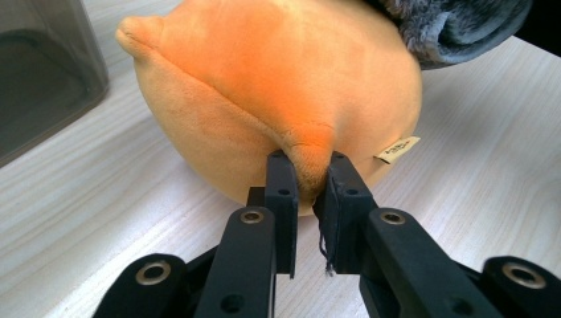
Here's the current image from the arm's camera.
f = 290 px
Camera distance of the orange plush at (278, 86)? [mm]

103 mm

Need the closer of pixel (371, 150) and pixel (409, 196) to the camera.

pixel (371, 150)

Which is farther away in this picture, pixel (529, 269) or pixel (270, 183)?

pixel (270, 183)

